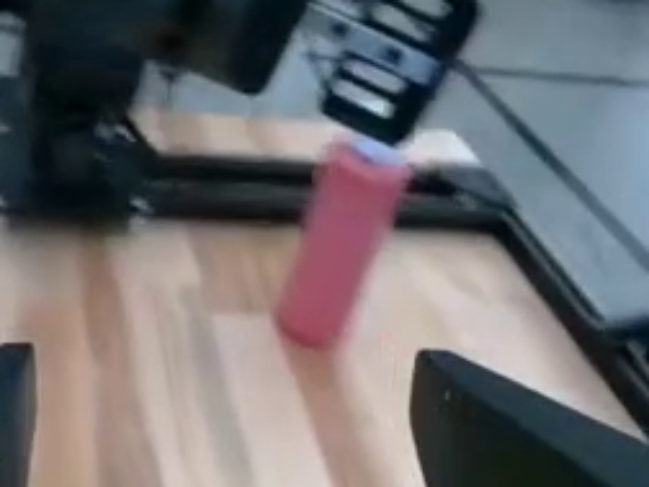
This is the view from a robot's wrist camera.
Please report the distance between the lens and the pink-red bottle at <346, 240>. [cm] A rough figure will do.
About 53 cm
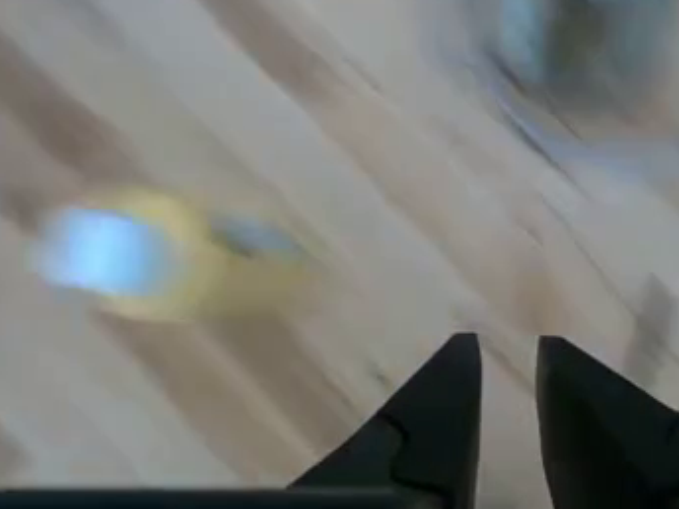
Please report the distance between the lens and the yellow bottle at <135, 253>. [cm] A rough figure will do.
About 23 cm
